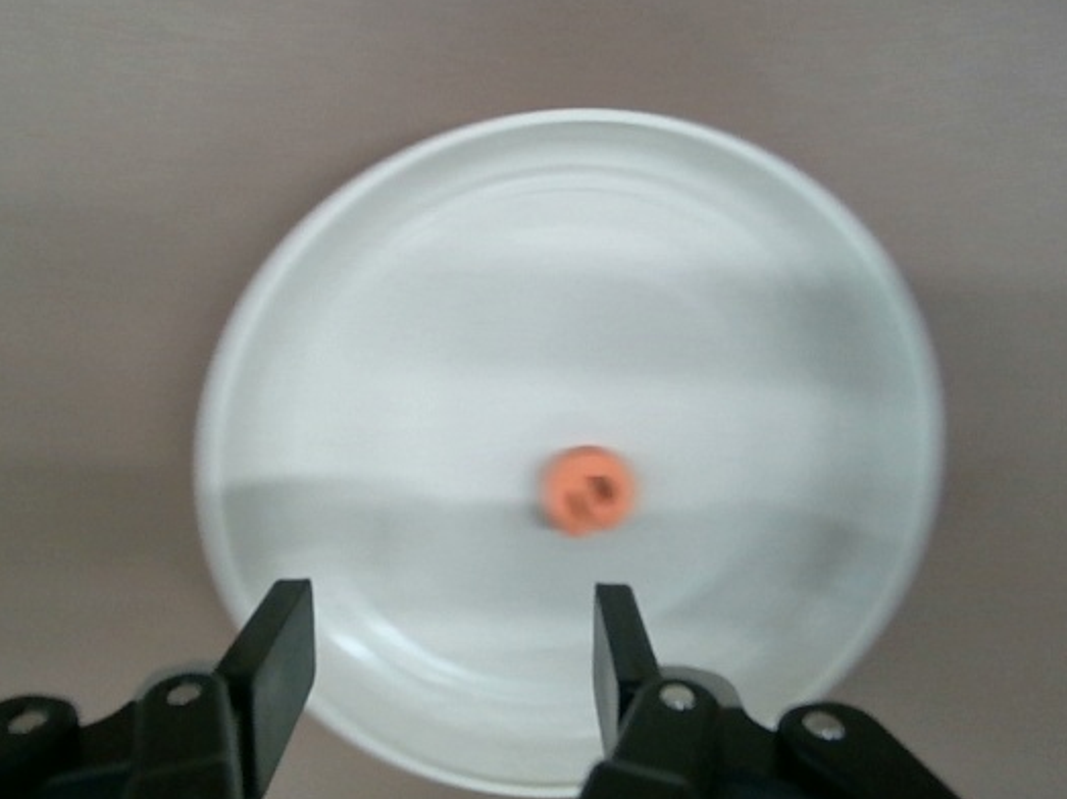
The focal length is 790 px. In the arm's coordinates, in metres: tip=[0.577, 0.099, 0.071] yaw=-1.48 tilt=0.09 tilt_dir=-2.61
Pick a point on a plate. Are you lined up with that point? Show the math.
Plate: pixel (537, 284)
Going straight down, the gripper lands at: (460, 492)
Error right in the image ~ 0.024 m
Error up in the image ~ 0.061 m
Image right, in the arm's axes = (cos(yaw), sin(yaw)) = (cos(-1.48), sin(-1.48)) = (0.091, -0.996)
Image up, in the arm's axes = (-sin(yaw), cos(yaw)) = (0.996, 0.091)
Move = error right * image right + error up * image up = 0.024 * (0.091, -0.996) + 0.061 * (0.996, 0.091) = (0.063, -0.018) m
Goal = tip + move = (0.577, 0.099) + (0.063, -0.018) = (0.640, 0.081) m
Length of the move = sqrt(0.063**2 + (-0.018)**2) = 0.066 m
Lined up (within 0.02 m)? 0.066 >= 0.02, so no
